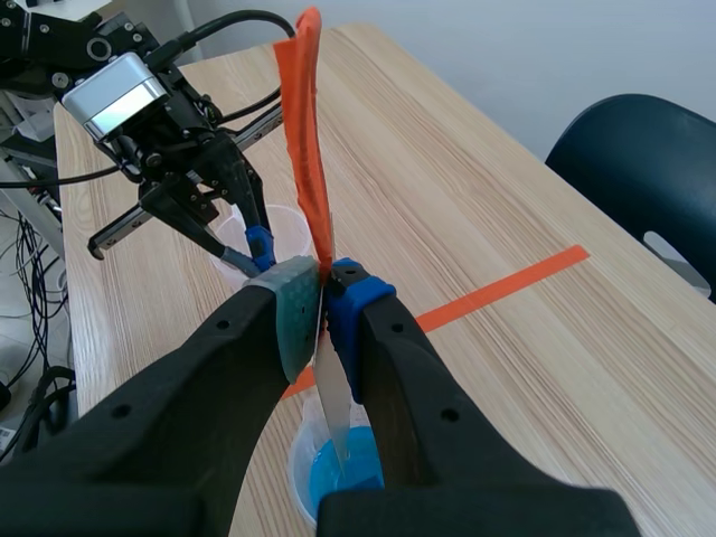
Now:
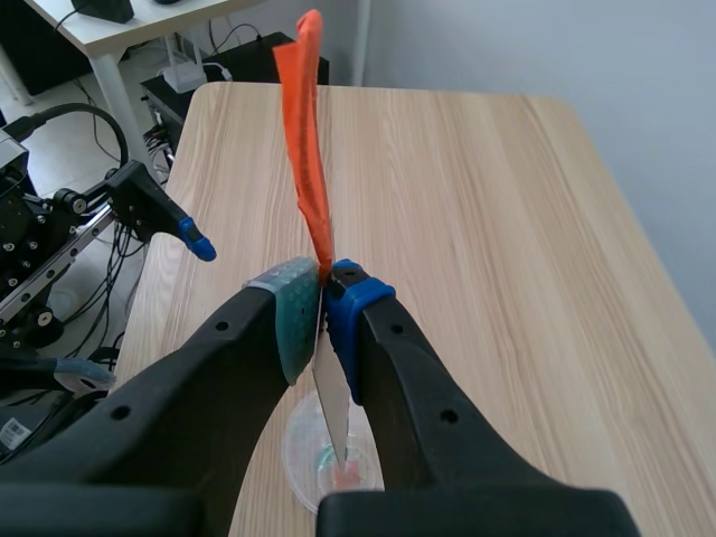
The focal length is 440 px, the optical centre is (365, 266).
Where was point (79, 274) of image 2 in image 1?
[7, 352]
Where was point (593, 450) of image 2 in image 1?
[450, 223]
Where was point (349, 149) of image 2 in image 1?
hidden
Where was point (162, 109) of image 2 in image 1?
[31, 160]
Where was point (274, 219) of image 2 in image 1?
hidden
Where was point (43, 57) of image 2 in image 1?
out of view
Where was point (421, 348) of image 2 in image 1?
on the gripper
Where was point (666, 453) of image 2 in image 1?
[499, 207]
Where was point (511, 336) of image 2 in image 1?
[373, 180]
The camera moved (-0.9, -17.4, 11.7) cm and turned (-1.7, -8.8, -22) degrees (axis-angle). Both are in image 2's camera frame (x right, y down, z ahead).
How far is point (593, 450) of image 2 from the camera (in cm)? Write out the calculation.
Match in image 1: (450, 223)
Lens distortion: small
Without the rotation = (450, 223) rotated by (1.7, 8.8, 22) degrees = (535, 258)
Shift in y = 258 - 450 = -192 px
Pixels from centre = 258 - 266 = -8 px
Depth = (focal length * move down - pixels from centre * move ahead) / shift = (440 * (-17.4) - (-8) * 11.7) / (-192) = (-7656 - (-93.6)) / (-192) = -7562.4 / (-192) = 39.4 cm
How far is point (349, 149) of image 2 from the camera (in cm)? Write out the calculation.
Match in image 1: hidden, so can't triangulate
Depth by eye ≈ 60.8 cm
